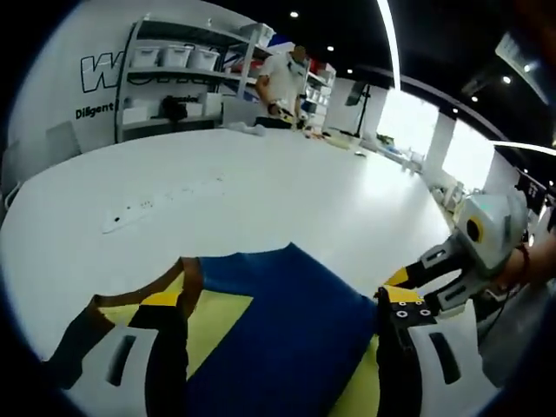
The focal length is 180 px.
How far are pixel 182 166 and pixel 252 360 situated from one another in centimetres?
43.2

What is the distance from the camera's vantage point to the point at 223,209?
28.4 cm

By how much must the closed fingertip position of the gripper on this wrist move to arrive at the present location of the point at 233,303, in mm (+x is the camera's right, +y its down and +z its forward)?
(-43, 39, 28)

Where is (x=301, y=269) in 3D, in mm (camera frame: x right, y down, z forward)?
(22, 71, 204)

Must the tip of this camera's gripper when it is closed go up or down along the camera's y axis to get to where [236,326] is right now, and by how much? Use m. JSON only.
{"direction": "down", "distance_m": 0.052}

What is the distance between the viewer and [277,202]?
339mm

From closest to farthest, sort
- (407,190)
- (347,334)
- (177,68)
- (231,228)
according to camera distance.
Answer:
1. (347,334)
2. (231,228)
3. (407,190)
4. (177,68)

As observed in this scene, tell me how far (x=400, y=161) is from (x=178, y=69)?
10.328 ft

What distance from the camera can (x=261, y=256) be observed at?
0.215 metres

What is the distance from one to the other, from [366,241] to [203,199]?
0.286m

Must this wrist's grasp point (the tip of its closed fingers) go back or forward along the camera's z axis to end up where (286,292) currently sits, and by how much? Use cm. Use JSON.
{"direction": "forward", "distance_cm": 5.1}

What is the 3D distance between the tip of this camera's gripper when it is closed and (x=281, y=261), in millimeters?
89

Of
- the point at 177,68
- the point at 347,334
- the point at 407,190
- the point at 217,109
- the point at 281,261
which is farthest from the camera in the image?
the point at 217,109

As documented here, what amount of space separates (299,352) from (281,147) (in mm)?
750

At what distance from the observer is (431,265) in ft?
0.474

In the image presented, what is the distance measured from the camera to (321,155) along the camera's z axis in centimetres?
79.4

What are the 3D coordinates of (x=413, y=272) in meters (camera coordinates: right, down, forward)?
(0.145, 0.070, 0.155)

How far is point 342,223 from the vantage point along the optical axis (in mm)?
323

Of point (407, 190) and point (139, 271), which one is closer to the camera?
point (139, 271)

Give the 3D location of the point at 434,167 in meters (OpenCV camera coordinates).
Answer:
(4.561, -1.221, 4.001)

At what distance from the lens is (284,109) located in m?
1.247

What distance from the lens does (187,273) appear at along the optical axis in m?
0.165

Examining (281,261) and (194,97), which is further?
(194,97)

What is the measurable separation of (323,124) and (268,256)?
208.04 inches

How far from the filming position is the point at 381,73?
3.521 metres

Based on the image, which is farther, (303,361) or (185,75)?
(185,75)

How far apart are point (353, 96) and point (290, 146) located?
158.4 centimetres
